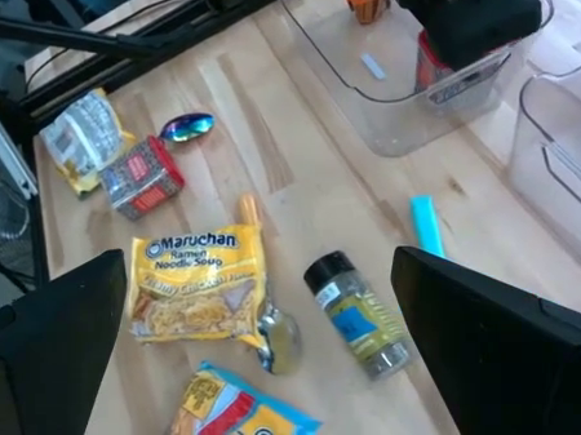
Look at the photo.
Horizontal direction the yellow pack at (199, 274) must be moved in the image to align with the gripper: right.
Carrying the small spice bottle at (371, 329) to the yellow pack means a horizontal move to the left in the frame.
